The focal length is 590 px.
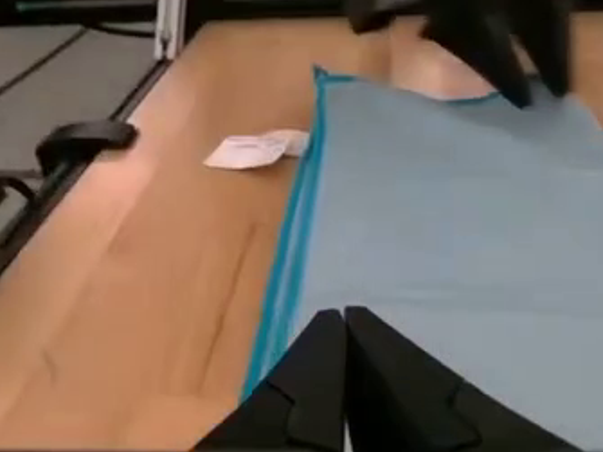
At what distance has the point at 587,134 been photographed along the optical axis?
1.154 feet

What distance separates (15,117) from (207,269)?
7.450 ft

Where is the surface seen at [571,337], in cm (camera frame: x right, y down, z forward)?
(10.1, 4.2, 22.1)

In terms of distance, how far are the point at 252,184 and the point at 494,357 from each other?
0.161 metres

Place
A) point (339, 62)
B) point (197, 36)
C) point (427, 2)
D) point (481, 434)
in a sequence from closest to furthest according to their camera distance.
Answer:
point (481, 434)
point (427, 2)
point (339, 62)
point (197, 36)

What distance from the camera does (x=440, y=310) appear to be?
0.772 feet

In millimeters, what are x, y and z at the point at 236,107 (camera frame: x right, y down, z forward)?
(-46, -83, 406)

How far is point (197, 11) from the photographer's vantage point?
56.3 centimetres

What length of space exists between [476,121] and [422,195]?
0.096 m

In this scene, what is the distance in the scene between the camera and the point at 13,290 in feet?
0.843

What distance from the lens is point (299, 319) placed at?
0.234 metres

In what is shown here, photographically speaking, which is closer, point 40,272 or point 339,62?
point 40,272

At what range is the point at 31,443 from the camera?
0.192m

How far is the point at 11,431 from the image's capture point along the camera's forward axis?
19.6cm

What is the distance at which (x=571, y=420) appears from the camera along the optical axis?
7.53 inches

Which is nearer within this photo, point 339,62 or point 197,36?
point 339,62

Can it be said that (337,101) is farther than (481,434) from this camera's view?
Yes

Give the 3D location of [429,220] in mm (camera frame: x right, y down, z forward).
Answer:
(62, -3, 287)

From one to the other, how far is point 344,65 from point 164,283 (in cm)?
27.1

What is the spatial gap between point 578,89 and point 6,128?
7.092 ft

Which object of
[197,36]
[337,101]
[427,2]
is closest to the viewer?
[427,2]

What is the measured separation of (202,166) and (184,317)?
126 mm

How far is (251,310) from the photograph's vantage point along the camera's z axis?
241 mm
